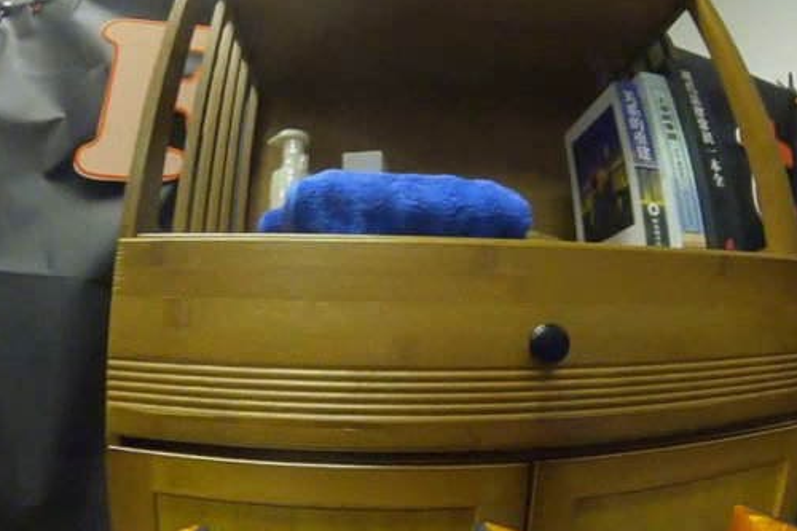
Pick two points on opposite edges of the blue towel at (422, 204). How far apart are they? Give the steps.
Real size: about 17.1 cm
Edges: (286, 201), (530, 207)
Size in pixels = sqrt((530 - 286)^2 + (207 - 201)^2) = 244 px
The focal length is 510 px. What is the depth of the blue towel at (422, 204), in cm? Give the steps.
Distance from the camera = focal length * real size / size in pixels = 510 * 17.1 / 244 = 35.7 cm
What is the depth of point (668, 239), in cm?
41.9
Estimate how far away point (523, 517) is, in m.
0.28
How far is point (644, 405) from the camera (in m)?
0.27
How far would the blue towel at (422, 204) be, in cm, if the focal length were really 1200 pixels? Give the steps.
Distance from the camera = focal length * real size / size in pixels = 1200 * 17.1 / 244 = 84.1 cm
